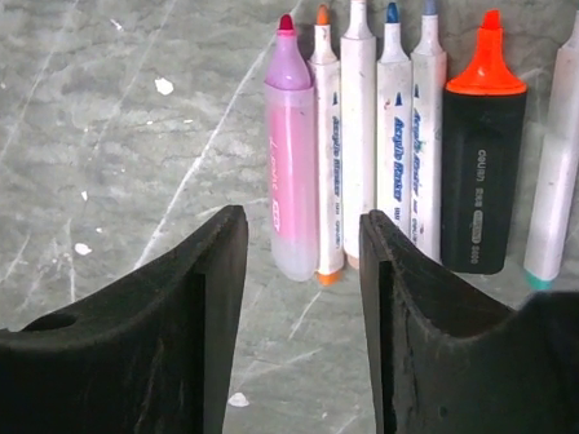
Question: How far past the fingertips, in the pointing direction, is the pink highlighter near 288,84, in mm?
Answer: 64 mm

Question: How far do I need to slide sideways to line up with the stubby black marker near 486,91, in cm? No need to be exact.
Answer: right: 6 cm

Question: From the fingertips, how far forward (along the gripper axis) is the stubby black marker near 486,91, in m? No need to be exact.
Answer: 0.06 m

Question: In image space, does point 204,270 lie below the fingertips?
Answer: yes

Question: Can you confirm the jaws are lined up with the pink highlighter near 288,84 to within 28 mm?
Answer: yes

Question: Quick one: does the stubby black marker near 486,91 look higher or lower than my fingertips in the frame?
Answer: higher

